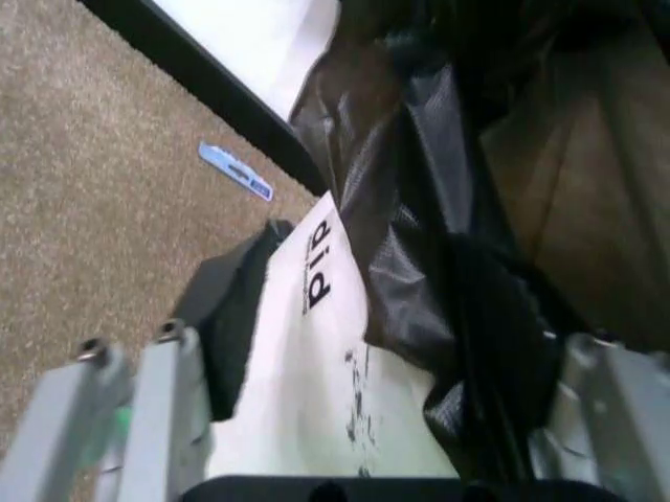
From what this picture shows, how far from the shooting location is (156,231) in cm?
34.8

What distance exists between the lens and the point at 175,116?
41.1 cm

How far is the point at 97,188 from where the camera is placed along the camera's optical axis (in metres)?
0.318

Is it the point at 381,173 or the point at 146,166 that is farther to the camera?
the point at 146,166

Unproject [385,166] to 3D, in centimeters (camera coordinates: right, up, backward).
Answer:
(1.7, 2.2, -11.2)

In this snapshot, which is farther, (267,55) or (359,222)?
(267,55)

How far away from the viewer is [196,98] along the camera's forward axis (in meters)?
0.443

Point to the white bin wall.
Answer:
(314, 357)

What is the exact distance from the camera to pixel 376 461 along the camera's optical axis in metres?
0.117

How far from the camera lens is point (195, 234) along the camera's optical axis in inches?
15.06

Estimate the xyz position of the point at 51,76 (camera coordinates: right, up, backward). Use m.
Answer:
(-0.267, 0.126, -0.317)

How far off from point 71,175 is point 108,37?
0.480ft

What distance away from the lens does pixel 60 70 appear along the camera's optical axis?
325mm

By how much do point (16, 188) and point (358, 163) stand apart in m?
0.305

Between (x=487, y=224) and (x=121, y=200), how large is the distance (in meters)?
0.343

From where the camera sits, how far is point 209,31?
0.395 meters

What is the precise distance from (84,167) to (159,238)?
0.080 m

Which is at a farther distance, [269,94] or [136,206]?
[269,94]
